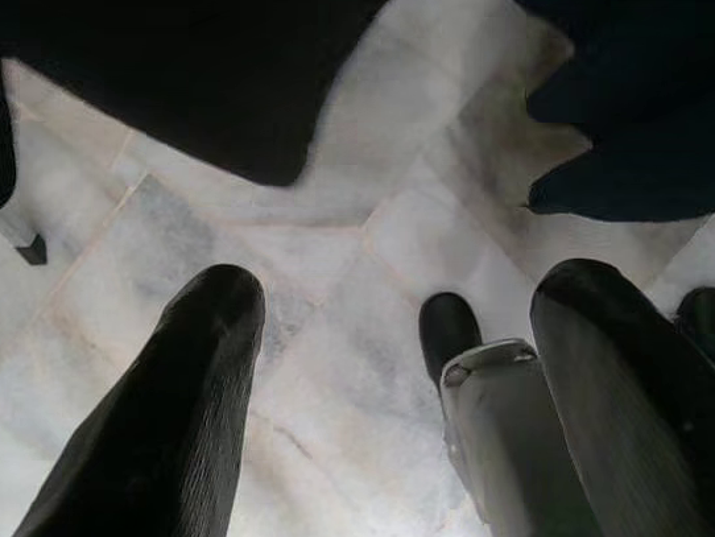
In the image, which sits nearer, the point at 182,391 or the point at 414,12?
the point at 182,391

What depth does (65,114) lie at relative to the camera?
0.623m

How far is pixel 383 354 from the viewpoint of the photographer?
614 mm

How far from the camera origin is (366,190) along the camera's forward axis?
61.1cm

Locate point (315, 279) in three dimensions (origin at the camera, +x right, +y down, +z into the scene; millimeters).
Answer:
(-48, 13, 617)

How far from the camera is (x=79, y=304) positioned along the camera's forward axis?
633 millimetres

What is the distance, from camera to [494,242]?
60.5 centimetres

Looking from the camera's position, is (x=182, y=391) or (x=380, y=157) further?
(x=380, y=157)

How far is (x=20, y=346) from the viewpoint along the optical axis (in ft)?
2.098

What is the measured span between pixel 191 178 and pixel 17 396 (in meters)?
0.346

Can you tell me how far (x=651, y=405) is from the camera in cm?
6.6

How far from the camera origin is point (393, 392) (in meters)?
0.615

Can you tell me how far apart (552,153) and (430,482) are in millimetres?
406

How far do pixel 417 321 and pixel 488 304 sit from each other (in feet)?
0.276

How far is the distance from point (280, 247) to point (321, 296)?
7.5 cm

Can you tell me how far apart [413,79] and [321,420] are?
0.411m

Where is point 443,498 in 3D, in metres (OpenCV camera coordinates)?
(0.102, 0.271, 0.615)

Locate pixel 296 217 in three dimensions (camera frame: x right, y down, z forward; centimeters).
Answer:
(-7.1, -6.0, 61.5)

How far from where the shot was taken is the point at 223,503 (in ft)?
0.243

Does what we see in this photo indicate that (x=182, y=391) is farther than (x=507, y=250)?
No

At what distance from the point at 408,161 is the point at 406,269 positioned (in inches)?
4.91
